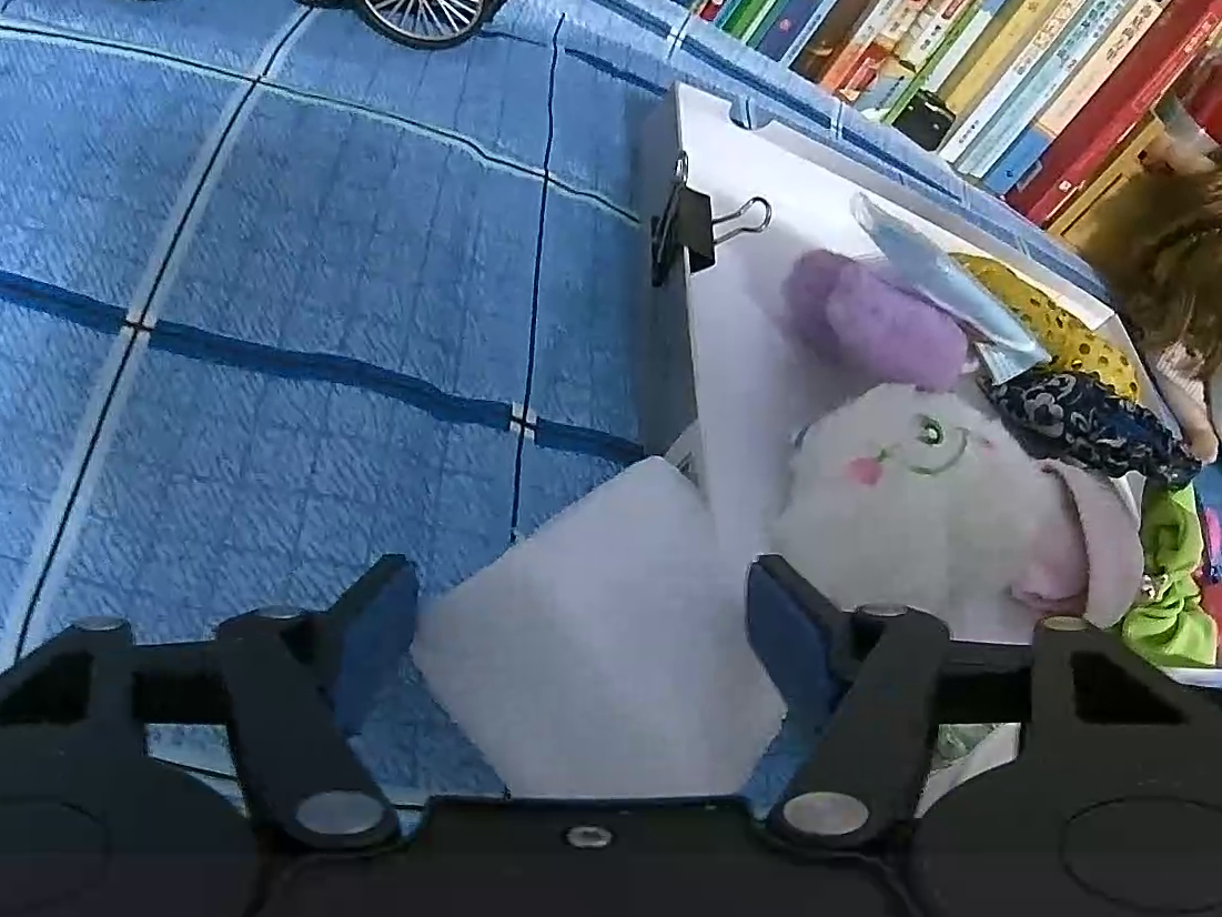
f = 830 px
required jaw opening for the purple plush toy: 29 millimeters
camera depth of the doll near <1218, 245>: 427 millimeters
